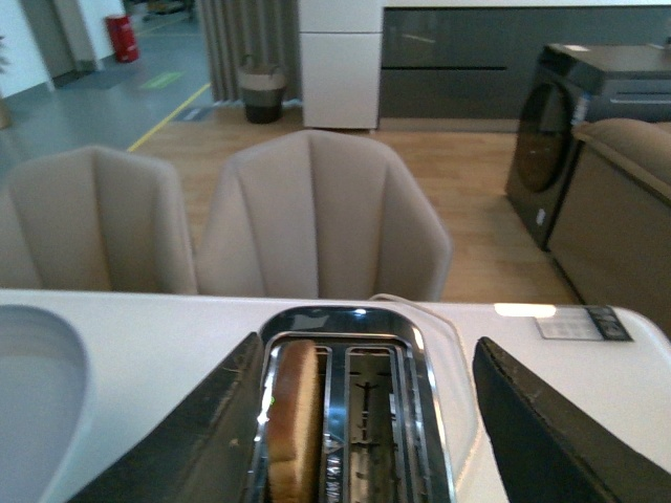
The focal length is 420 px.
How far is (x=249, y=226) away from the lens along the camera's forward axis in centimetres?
80.7

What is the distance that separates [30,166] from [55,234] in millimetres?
133

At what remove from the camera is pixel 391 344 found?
1.167ft

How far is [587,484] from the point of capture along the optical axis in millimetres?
63

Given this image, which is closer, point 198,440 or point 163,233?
point 198,440

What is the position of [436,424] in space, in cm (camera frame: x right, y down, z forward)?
(7.2, 12.0, 29.6)

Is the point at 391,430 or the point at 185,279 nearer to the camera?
the point at 391,430

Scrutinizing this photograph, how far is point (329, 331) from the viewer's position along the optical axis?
0.364 metres

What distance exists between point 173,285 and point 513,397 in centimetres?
73.5

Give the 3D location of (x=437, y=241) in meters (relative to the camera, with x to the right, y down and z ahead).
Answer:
(0.200, -0.029, 0.816)

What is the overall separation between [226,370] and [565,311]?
695 mm

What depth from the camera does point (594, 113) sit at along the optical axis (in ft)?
5.667

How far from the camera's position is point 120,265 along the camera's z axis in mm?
834

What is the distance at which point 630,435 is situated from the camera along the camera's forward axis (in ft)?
1.627

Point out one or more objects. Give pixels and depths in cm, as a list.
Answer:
- bread [294, 419]: 25.4 cm
- toaster [424, 419]: 29.9 cm
- tabletop card [583, 324]: 63.6 cm

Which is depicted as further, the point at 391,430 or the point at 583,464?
the point at 391,430

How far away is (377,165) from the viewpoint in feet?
2.733
